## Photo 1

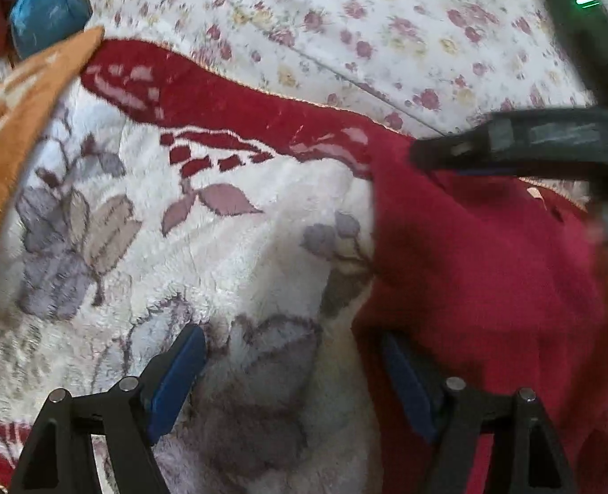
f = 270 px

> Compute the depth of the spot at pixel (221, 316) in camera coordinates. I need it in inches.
roughly 5 in
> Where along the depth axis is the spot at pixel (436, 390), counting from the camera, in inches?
roughly 3 in
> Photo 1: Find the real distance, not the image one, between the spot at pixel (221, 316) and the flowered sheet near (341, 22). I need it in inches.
roughly 13 in
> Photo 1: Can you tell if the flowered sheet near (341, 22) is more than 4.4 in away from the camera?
yes
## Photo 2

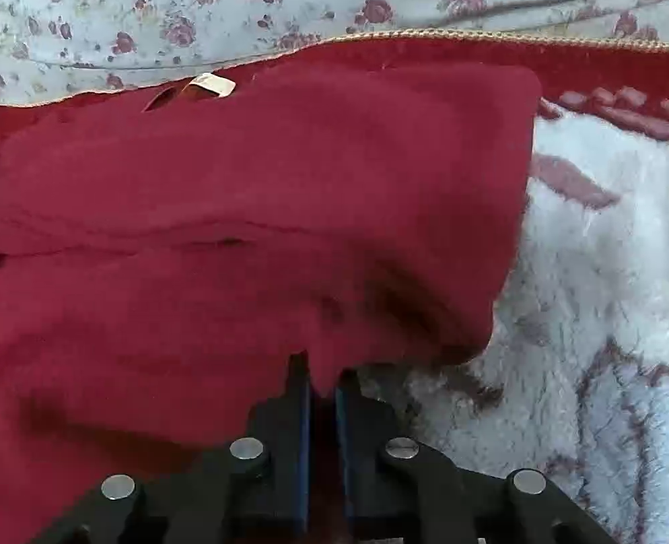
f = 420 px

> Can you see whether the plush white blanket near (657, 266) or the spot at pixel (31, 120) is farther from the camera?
the spot at pixel (31, 120)
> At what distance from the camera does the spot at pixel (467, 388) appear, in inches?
roughly 5 in
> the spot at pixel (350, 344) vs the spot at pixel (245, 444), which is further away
the spot at pixel (350, 344)
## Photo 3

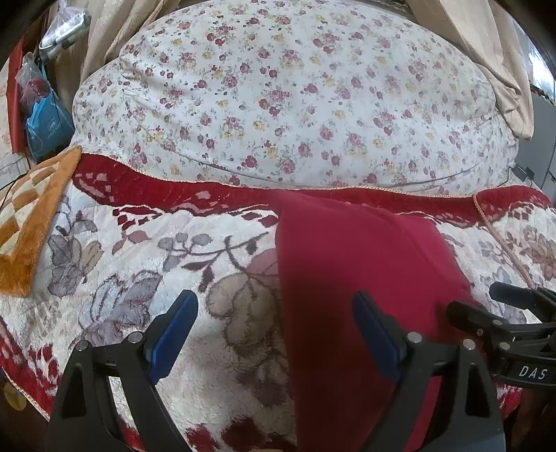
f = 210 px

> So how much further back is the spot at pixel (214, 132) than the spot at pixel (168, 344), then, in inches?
roughly 13 in
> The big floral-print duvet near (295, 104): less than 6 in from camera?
no
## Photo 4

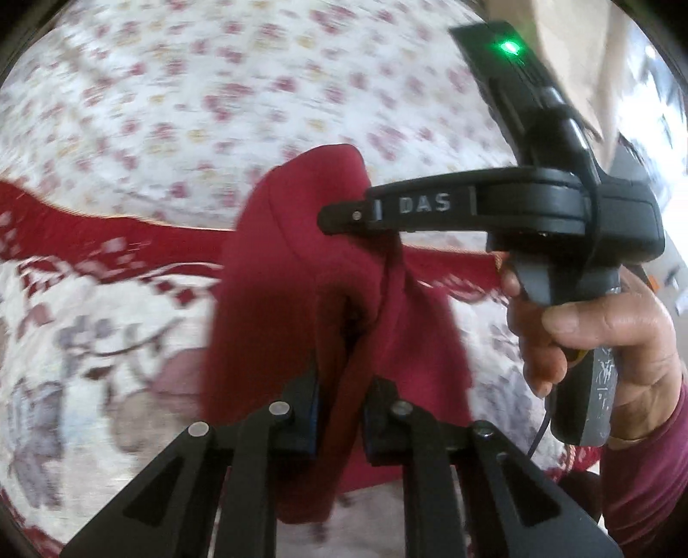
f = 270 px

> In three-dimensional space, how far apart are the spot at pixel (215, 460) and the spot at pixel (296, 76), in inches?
roughly 16 in
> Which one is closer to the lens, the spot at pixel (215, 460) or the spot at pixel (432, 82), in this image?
the spot at pixel (215, 460)
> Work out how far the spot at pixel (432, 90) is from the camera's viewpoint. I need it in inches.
roughly 14 in
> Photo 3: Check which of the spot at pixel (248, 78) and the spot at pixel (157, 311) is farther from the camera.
the spot at pixel (248, 78)
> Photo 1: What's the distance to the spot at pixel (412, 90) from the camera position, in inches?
roughly 10 in
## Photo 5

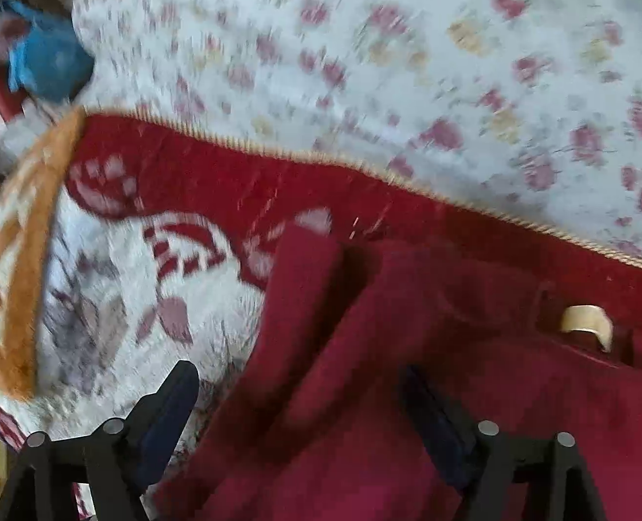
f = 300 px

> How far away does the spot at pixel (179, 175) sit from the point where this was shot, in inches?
roughly 11 in
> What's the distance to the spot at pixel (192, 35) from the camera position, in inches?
roughly 9 in
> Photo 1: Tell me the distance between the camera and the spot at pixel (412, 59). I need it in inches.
roughly 10 in
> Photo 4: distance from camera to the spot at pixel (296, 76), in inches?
roughly 11 in
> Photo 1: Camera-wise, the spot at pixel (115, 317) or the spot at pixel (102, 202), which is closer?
the spot at pixel (115, 317)
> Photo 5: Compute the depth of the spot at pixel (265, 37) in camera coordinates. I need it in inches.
roughly 8 in
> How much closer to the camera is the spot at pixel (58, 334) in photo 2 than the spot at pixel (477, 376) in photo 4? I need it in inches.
6 in
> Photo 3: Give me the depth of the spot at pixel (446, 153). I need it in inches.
roughly 16 in
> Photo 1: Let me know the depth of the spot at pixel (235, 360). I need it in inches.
roughly 4 in
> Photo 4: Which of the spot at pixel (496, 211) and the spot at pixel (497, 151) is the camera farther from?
the spot at pixel (497, 151)
